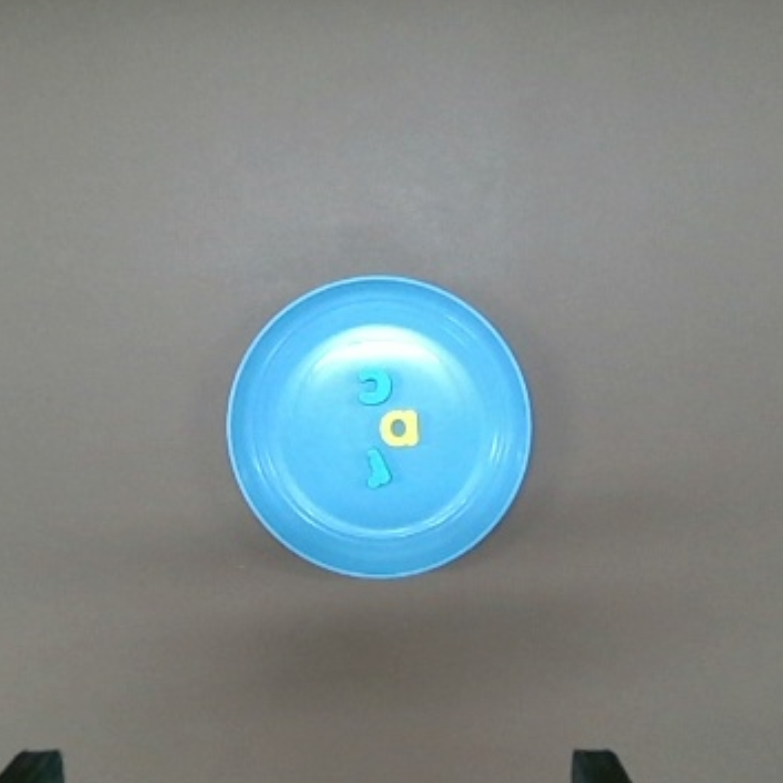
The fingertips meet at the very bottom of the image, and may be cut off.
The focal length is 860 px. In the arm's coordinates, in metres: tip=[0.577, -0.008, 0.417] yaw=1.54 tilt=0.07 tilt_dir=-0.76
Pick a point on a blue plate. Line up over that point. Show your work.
Blue plate: pixel (380, 407)
Going straight down, the gripper lands at: (390, 448)
Offset right in the image ≈ -0.006 m
Offset up in the image ≈ 0.028 m
Image right, in the arm's axes = (cos(yaw), sin(yaw)) = (cos(1.54), sin(1.54)) = (0.031, 1.000)
Image up, in the arm's axes = (-sin(yaw), cos(yaw)) = (-1.000, 0.031)
Move = offset right × image right + offset up × image up = -0.006 × (0.031, 1.000) + 0.028 × (-1.000, 0.031) = (-0.028, -0.005) m
Target = tip + move = (0.577, -0.008) + (-0.028, -0.005) = (0.549, -0.013) m
Distance to move = √((-0.028)² + (-0.005)²) = 0.028 m
Already lined up (within 0.02 m)? 0.028 ≥ 0.02, so no
